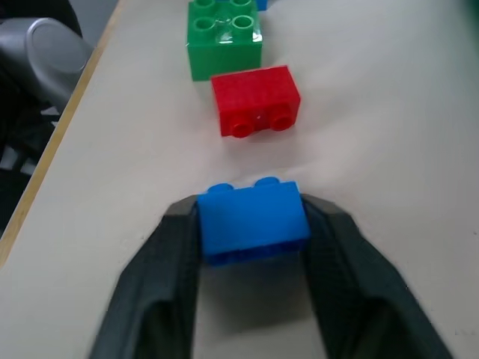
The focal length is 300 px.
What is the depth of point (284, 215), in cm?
8.4
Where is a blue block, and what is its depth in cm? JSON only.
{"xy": [254, 220], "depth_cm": 8.4}
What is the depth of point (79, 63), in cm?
32.6
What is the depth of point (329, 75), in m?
0.141
